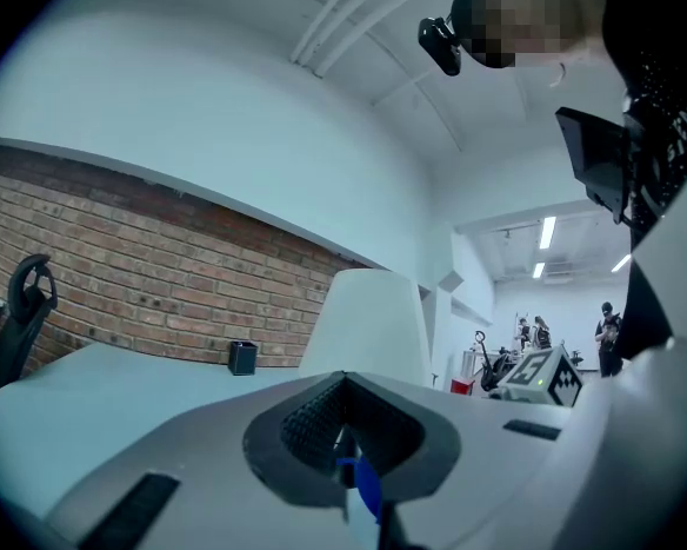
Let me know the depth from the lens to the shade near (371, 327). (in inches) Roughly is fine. ~9 in
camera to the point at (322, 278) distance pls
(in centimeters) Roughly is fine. ~103 cm
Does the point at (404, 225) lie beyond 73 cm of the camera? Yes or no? yes
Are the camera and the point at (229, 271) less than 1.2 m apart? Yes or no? yes
